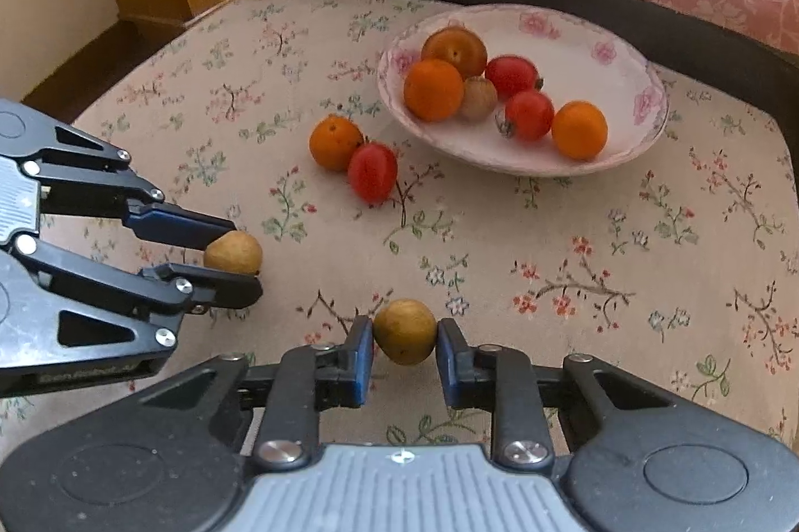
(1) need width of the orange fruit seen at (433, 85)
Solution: 1.3 in
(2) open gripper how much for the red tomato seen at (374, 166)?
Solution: 1.1 in
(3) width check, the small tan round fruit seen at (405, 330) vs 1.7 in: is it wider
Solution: no
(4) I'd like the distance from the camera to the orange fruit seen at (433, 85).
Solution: 8.6 in
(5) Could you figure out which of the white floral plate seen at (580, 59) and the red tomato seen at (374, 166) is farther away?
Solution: the white floral plate
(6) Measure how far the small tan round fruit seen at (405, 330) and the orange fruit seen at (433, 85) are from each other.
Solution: 5.6 in
